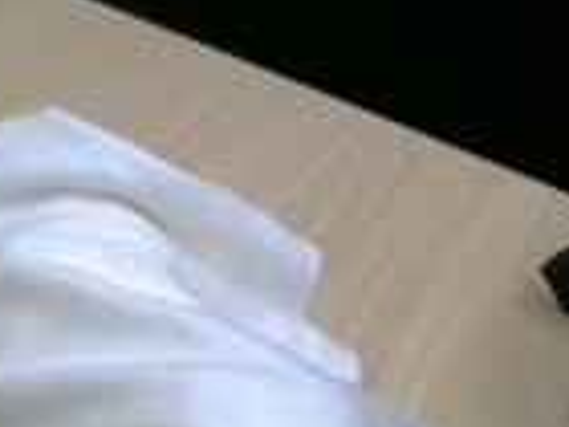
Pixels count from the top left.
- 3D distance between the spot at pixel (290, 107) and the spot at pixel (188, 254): 241 mm
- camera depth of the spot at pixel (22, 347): 187 mm
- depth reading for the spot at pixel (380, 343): 319 mm
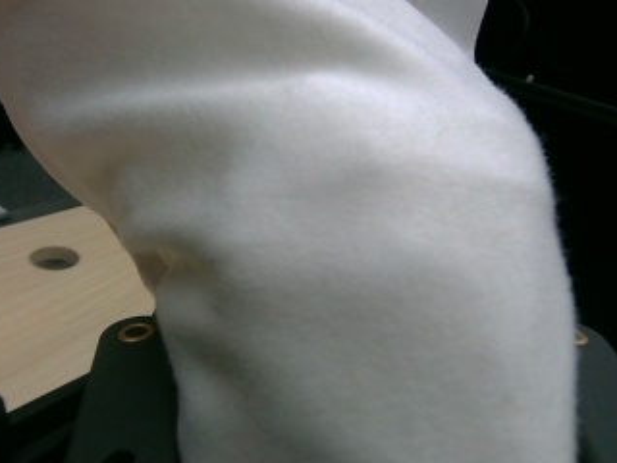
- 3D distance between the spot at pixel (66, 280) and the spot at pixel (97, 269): 38 mm
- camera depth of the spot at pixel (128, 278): 456 mm
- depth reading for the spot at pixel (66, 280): 423 mm
